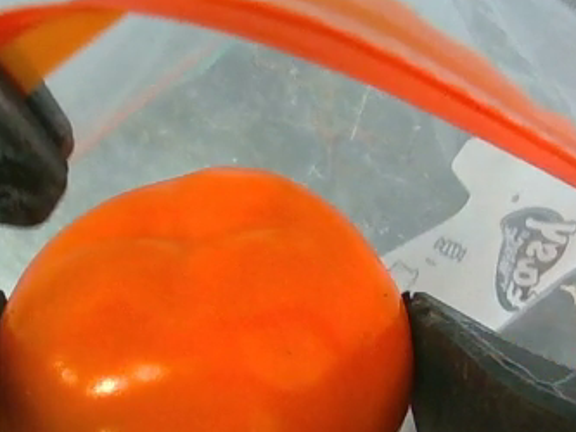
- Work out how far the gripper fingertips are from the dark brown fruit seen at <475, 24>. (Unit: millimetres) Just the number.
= No dark brown fruit in this image.
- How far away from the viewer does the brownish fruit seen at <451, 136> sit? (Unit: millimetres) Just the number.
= Brownish fruit not found.
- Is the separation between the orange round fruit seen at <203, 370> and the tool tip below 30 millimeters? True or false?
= False.
